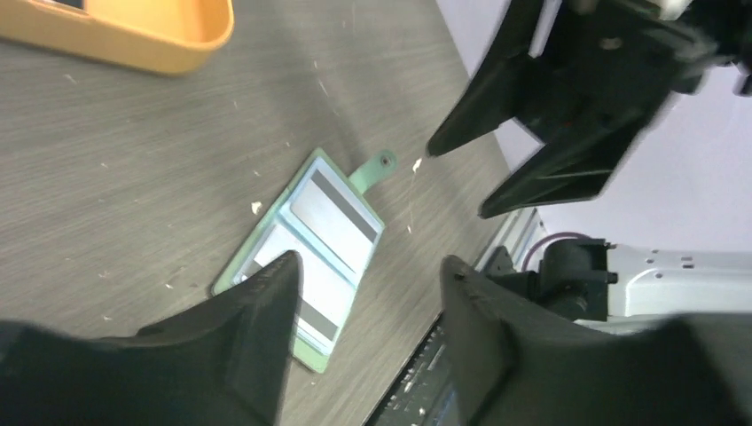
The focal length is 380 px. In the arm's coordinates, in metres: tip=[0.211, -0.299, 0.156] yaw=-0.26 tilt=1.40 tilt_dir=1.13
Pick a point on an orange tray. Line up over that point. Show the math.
Orange tray: at (158, 35)
Where the gripper would land: (208, 314)
Error right in the image ~ -0.080 m
Error up in the image ~ 0.136 m
Image right, in the arm's axes = (cos(yaw), sin(yaw)) = (cos(-0.26), sin(-0.26)) = (0.966, -0.257)
Image up, in the arm's axes = (-sin(yaw), cos(yaw)) = (0.257, 0.966)
Move = error right * image right + error up * image up = -0.080 * (0.966, -0.257) + 0.136 * (0.257, 0.966) = (-0.042, 0.152) m
Target = tip + move = (0.211, -0.299) + (-0.042, 0.152) = (0.169, -0.147) m
Length of the move = sqrt((-0.042)**2 + 0.152**2) = 0.158 m
Lined up to begin with (within 0.02 m)? 0.158 >= 0.02, so no
